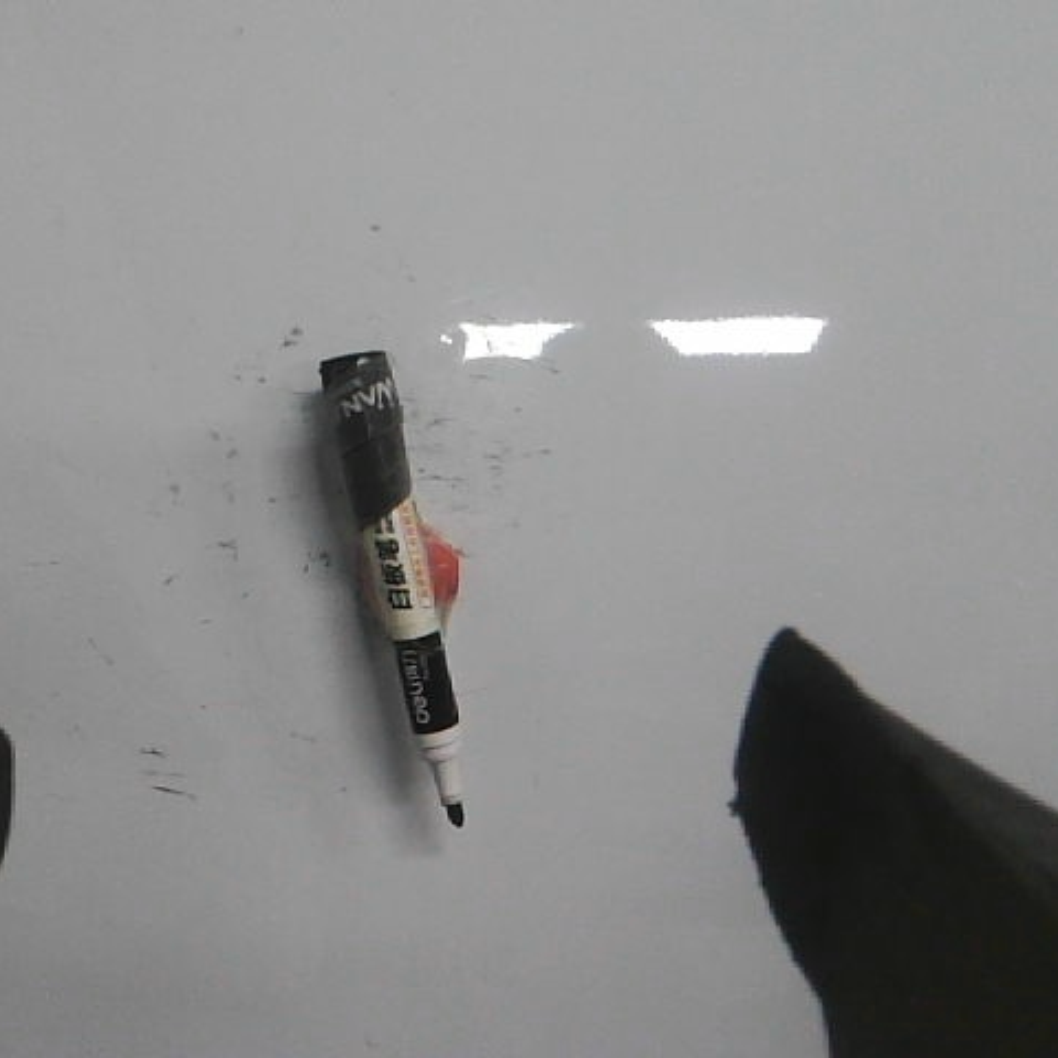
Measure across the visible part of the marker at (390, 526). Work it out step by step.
Actual size ≈ 14.5 cm
Edges: (353, 355), (457, 824)
Size in the image = √((457 − 353)² + (824 − 355)²) = 480 px
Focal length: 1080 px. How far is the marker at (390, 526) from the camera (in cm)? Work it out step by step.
Depth = focal length × actual size / size in the image = 1080 × 14.5 / 480 = 32.6 cm
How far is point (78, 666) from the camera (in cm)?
34.2
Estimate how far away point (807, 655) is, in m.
0.095
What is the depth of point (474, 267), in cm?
32.8
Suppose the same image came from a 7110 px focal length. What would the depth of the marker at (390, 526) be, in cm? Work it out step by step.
Depth = focal length × actual size / size in the image = 7110 × 14.5 / 480 = 214.8 cm
